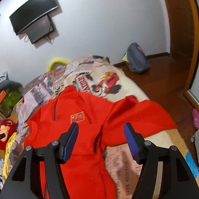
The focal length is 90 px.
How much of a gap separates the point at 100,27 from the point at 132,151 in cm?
141.6

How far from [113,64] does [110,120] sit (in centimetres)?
135.3

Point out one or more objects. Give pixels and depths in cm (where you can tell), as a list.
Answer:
- jacket (88, 122): 33.0 cm
- bed (133, 85): 47.7 cm
- plush toy (3, 131)
- bag (136, 59): 118.5 cm
- screen (32, 20)

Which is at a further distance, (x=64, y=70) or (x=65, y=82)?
(x=64, y=70)

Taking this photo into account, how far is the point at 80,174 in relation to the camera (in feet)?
0.628

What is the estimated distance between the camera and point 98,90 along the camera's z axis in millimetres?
502

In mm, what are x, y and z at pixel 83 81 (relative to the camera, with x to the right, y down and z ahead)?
(-92, -103, 521)

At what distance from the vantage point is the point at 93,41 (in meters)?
1.161

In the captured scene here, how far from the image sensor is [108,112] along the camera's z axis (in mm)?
347

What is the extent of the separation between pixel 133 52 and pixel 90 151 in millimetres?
1353

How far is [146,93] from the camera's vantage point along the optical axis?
987mm

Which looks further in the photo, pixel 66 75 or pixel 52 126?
pixel 66 75

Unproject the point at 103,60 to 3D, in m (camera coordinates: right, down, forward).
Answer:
(0.026, -0.299, 0.677)

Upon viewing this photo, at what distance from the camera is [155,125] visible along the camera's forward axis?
250 mm

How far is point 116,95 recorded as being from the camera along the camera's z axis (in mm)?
444

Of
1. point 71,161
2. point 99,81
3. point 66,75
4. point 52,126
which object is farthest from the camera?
point 66,75

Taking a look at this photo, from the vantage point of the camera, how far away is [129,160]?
0.704 ft

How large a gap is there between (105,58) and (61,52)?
813mm
